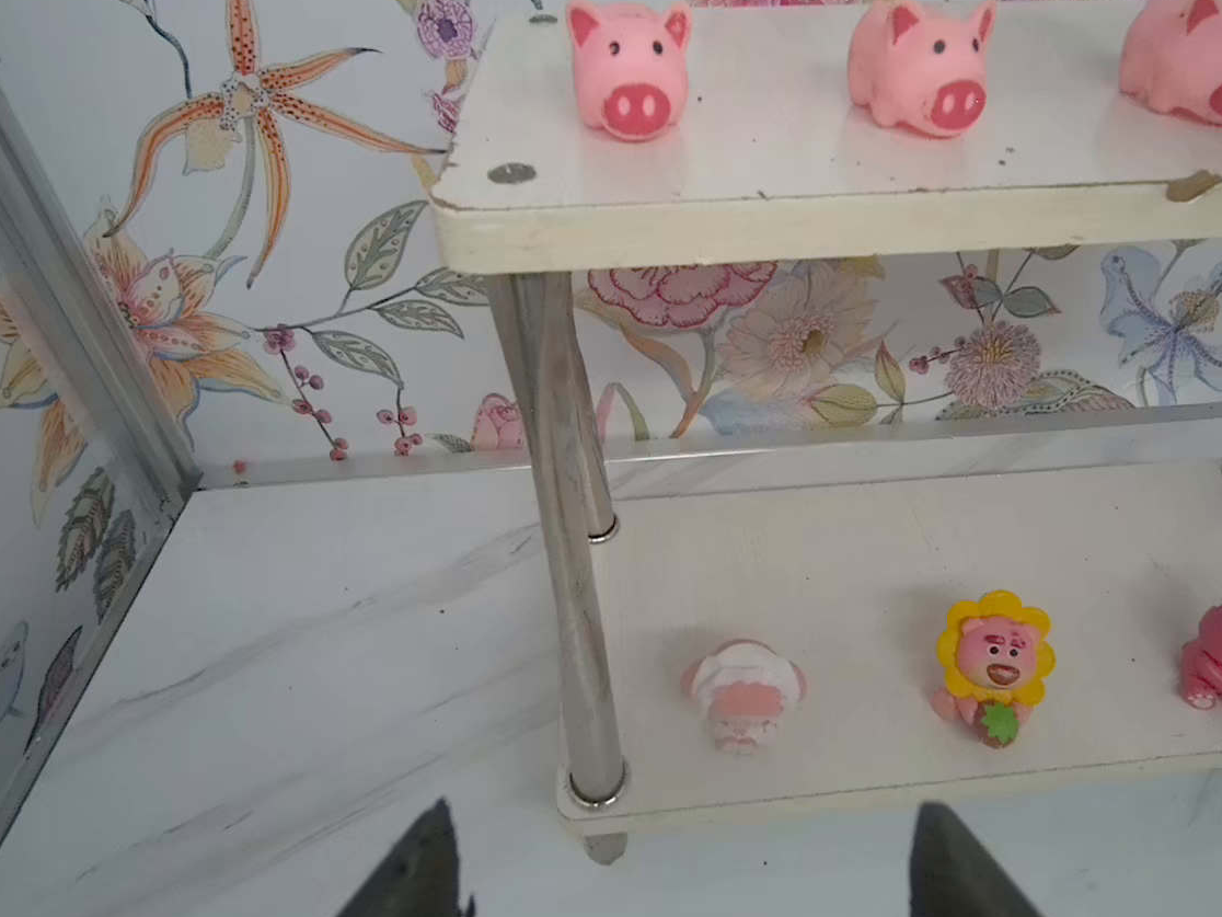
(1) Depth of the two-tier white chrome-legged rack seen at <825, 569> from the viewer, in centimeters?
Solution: 45.7 centimeters.
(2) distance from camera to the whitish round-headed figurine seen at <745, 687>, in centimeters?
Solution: 33.8 centimeters.
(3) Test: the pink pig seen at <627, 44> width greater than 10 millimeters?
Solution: Yep.
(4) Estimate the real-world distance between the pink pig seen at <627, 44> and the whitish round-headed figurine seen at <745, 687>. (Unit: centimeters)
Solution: 25.6 centimeters.
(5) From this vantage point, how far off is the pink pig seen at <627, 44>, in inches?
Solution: 7.4 inches.
